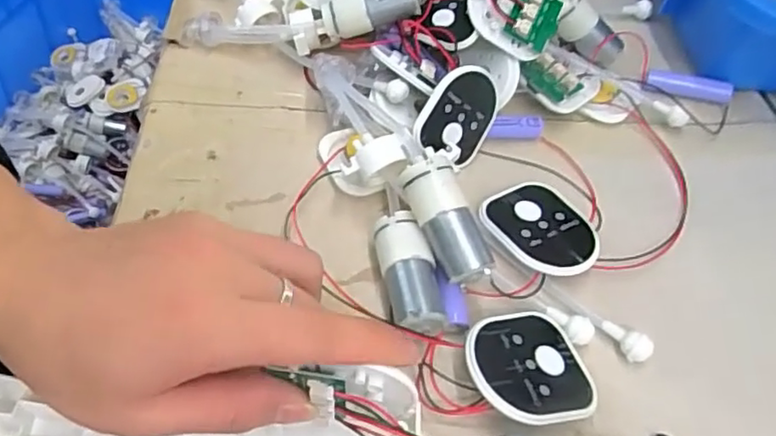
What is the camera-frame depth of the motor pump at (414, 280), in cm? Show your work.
Opposite edges: (399, 210), (431, 335)
Actual span across the line of sight: about 6.2 cm
Span in the image = sqrt((431 - 399)^2 + (335 - 210)^2) = 129 px
Focal length: about 620 px
Distance from the camera = focal length * actual span / span in the image = 620 * 6.2 / 129 = 29.8 cm
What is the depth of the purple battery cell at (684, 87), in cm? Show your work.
Opposite edges: (646, 78), (733, 94)
Actual span across the line of sight: about 5.8 cm
Span in the image = sqrt((733 - 646)^2 + (94 - 78)^2) = 88 px
Distance from the camera = focal length * actual span / span in the image = 620 * 5.8 / 88 = 40.9 cm
